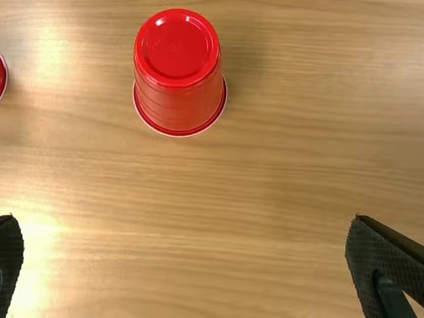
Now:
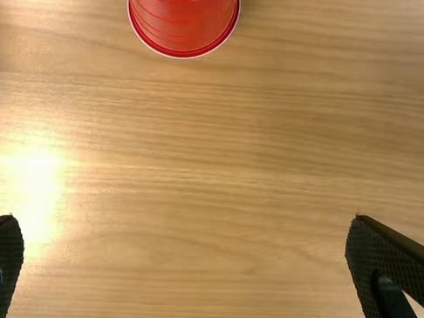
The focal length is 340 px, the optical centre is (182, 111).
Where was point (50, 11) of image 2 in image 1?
[67, 96]
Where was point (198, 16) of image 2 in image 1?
[191, 104]
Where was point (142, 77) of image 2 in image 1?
[143, 153]
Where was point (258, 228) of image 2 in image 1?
[248, 294]
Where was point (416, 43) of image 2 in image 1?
[376, 124]
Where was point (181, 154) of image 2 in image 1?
[177, 222]
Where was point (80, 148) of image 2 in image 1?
[86, 216]
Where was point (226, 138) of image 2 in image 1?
[217, 208]
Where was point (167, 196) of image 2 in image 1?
[164, 262]
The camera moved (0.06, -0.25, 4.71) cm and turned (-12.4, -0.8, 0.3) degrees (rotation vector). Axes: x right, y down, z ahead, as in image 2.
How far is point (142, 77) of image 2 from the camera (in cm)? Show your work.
Match in image 1: (143, 153)
Lens distortion: small
With the camera's turn undone = (143, 153) rotated by (12.4, 0.8, -0.3) degrees = (148, 79)
Parallax in x = 148 - 142 = 6 px, too small to triangulate
Estimated depth ≈ 29.6 cm
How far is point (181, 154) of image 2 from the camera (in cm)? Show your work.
Match in image 1: (177, 222)
Lens distortion: small
With the camera's turn undone = (177, 222) rotated by (12.4, 0.8, -0.3) degrees = (182, 145)
Parallax in y = 145 - 154 = -9 px, too small to triangulate
Estimated depth ≈ 29.4 cm
